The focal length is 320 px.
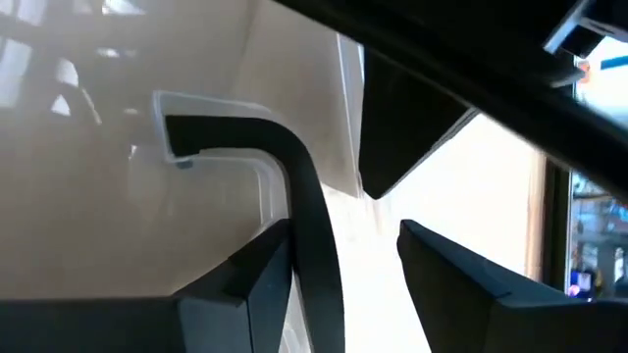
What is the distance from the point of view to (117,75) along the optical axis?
69 millimetres

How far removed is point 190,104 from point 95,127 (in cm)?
2.2

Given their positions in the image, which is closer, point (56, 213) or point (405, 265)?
point (56, 213)

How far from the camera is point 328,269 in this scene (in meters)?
0.098

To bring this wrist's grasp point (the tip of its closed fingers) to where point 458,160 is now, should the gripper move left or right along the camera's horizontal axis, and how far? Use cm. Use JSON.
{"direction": "right", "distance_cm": 7.1}

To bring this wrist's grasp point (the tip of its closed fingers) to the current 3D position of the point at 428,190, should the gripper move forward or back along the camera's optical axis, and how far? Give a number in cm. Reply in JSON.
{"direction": "forward", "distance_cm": 5.3}

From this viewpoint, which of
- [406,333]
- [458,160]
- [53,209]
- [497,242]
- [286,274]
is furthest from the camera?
[497,242]

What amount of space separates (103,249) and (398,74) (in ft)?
0.272

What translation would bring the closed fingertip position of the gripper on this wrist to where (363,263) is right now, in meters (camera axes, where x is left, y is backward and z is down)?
(-0.007, -0.019, 0.016)

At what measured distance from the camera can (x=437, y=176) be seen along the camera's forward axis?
0.169 meters

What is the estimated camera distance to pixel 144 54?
0.237 feet

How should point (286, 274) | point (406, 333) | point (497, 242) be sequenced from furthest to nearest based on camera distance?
point (497, 242) → point (406, 333) → point (286, 274)

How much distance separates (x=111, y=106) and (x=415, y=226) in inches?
3.40

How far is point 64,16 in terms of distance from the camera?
6.2 cm

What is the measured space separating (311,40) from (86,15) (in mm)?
62

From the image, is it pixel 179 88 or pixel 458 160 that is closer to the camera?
pixel 179 88

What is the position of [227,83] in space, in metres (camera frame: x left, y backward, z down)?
(0.025, -0.086, -0.025)

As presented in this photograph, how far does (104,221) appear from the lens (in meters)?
0.067

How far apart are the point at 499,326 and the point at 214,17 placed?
9.5cm

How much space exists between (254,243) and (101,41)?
2.27 inches

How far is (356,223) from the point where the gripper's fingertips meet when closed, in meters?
0.016

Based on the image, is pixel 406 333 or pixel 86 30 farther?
pixel 406 333

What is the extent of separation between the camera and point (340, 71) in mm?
116

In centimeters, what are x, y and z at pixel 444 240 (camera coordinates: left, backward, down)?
(-3.4, -8.7, 1.7)

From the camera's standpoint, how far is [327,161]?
11.3 cm

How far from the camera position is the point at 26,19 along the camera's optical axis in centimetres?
5.9

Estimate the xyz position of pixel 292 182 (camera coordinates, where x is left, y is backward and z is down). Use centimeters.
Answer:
(0.8, -9.9, 0.2)
